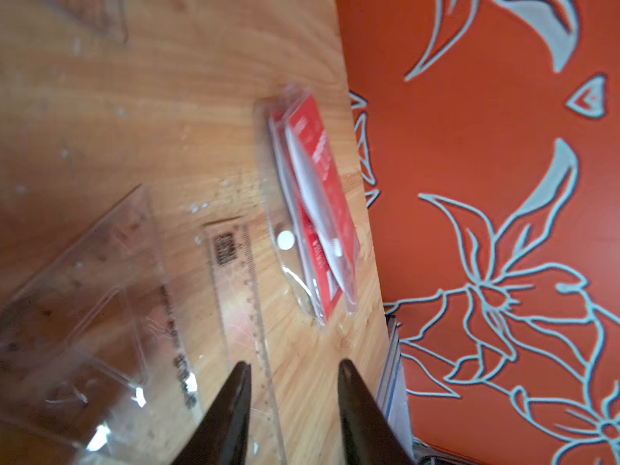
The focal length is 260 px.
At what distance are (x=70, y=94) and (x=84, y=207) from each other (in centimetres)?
3.6

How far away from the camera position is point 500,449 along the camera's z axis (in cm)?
48.7

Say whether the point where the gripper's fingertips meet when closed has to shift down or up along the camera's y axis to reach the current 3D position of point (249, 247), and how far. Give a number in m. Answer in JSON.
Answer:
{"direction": "up", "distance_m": 0.040}

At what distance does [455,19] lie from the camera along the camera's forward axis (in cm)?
34.2

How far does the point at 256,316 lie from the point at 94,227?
97 millimetres

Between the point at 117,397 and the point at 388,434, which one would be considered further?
the point at 117,397

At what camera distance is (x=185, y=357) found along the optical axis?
114mm

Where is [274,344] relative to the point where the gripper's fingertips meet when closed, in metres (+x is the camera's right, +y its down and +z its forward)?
(-0.017, 0.020, 0.075)

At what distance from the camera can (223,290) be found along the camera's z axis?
0.135 meters

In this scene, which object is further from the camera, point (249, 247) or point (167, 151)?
point (249, 247)

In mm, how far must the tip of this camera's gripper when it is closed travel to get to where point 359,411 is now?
31

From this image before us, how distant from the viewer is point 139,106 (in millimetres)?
101

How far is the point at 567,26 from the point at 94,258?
0.481 m

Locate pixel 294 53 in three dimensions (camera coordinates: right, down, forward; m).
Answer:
(-0.014, -0.146, 0.222)

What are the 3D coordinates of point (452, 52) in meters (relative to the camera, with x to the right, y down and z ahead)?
(0.188, -0.225, 0.353)

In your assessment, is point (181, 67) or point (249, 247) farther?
point (249, 247)

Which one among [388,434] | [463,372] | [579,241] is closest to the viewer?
[388,434]

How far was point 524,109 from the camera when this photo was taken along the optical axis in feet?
1.121

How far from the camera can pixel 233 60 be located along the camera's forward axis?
0.152 metres

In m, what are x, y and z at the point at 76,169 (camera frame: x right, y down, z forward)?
(-0.079, -0.020, 0.082)

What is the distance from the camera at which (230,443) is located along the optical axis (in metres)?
0.073

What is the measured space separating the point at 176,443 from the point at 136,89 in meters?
0.138

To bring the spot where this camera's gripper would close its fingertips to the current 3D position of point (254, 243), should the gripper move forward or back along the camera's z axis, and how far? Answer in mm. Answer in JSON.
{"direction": "forward", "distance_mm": 62}

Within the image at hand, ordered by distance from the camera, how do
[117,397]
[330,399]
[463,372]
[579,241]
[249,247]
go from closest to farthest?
1. [117,397]
2. [249,247]
3. [330,399]
4. [579,241]
5. [463,372]

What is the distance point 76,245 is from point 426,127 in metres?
0.423

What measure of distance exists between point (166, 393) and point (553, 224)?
0.463 m

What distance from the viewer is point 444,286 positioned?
0.447m
